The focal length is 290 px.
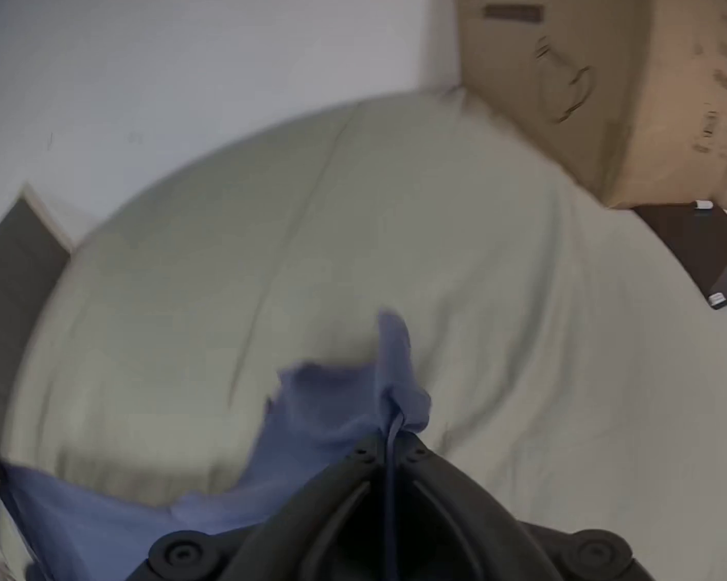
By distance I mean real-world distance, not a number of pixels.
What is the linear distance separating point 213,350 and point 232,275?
0.297 ft

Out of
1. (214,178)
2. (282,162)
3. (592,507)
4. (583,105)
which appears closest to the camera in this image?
(592,507)

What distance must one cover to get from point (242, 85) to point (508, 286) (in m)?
0.793

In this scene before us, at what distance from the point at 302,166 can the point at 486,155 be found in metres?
0.273

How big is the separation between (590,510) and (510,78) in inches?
23.62

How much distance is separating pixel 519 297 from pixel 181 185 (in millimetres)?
701

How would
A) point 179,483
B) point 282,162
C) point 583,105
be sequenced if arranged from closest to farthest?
point 179,483 < point 583,105 < point 282,162

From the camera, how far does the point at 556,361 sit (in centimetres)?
16.9

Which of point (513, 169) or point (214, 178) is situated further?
point (214, 178)

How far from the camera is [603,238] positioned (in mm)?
227

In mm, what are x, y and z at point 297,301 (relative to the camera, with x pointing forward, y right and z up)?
(253, -58, -9)

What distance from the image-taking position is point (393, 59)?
1.965 feet

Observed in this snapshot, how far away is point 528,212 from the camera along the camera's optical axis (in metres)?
0.266

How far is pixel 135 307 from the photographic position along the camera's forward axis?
32.5 cm

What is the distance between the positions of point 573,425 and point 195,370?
0.304 meters

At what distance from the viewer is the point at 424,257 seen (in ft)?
0.830

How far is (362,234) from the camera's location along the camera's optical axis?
291mm

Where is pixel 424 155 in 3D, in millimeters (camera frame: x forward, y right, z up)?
(377, 81, 191)

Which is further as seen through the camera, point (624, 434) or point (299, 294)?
point (299, 294)

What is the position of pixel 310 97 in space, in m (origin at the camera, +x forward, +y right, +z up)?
(0.663, -0.147, 0.511)

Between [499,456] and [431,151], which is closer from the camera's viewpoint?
[499,456]

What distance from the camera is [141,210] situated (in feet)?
1.892

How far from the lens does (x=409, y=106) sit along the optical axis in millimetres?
546
